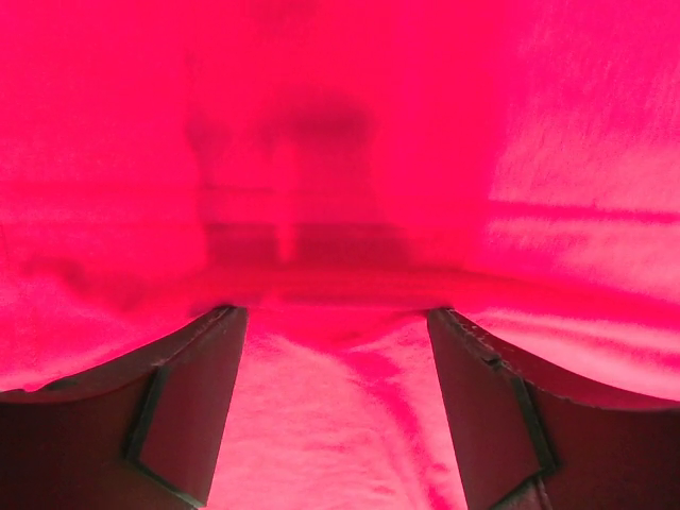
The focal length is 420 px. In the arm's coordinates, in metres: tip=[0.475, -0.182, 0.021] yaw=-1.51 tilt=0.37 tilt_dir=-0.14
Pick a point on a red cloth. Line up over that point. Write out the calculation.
Red cloth: at (378, 162)
Where the gripper would land: (336, 312)
Gap right in the picture ≈ 0.011 m
Gap up in the picture ≈ 0.055 m
Picture right, in the arm's axes = (cos(yaw), sin(yaw)) = (cos(-1.51), sin(-1.51)) = (0.061, -0.998)
Picture up, in the arm's axes = (-sin(yaw), cos(yaw)) = (0.998, 0.061)
Move = gap right × picture right + gap up × picture up = 0.011 × (0.061, -0.998) + 0.055 × (0.998, 0.061) = (0.056, -0.008) m
Target = tip + move = (0.475, -0.182) + (0.056, -0.008) = (0.531, -0.190) m
Distance to move = √(0.056² + (-0.008)²) = 0.057 m
Lined up before moving (within 0.02 m)? 0.057 ≥ 0.02, so no
